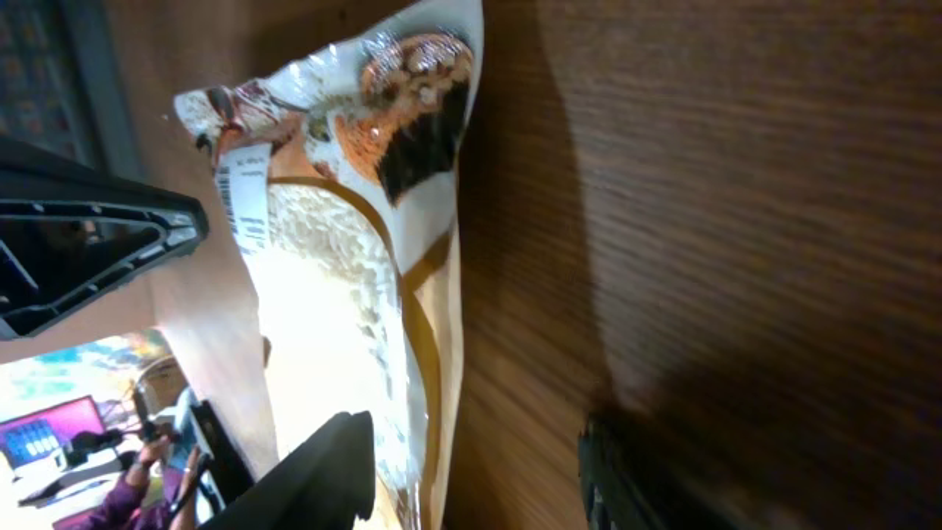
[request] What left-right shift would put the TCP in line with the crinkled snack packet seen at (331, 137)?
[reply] 3 cm left
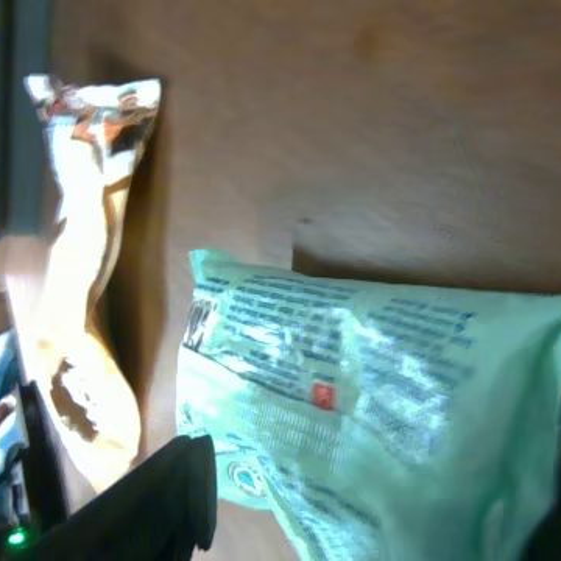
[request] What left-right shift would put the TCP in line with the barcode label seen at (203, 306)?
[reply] 4 cm left
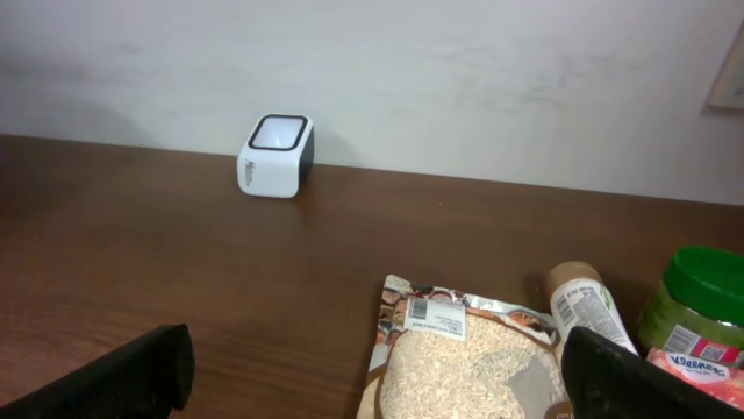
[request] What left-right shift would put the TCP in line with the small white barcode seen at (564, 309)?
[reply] 16 cm right
